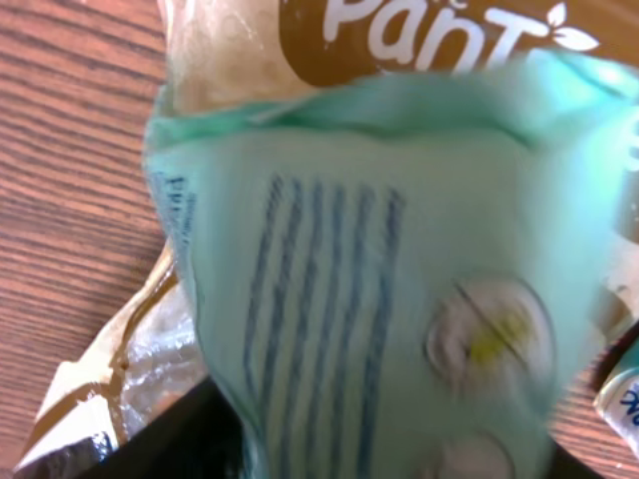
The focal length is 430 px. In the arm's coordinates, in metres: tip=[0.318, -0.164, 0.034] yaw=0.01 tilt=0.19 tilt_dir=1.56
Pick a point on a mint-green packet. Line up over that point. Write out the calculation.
Mint-green packet: pixel (389, 208)
Spot straight below the gripper: (341, 316)
Offset right in the image ≈ 0.007 m
Offset up in the image ≈ 0.045 m
Image right, in the arm's axes = (cos(yaw), sin(yaw)) = (cos(0.01), sin(0.01)) = (1.000, 0.010)
Image up, in the arm's axes = (-sin(yaw), cos(yaw)) = (-0.010, 1.000)
Move = offset right × image right + offset up × image up = 0.007 × (1.000, 0.010) + 0.045 × (-0.010, 1.000) = (0.007, 0.045) m
Target = tip + move = (0.318, -0.164) + (0.007, 0.045) = (0.325, -0.119) m
Distance to move = √(0.007² + 0.045²) = 0.046 m
Lined up to begin with (within 0.02 m)? 0.046 ≥ 0.02, so no
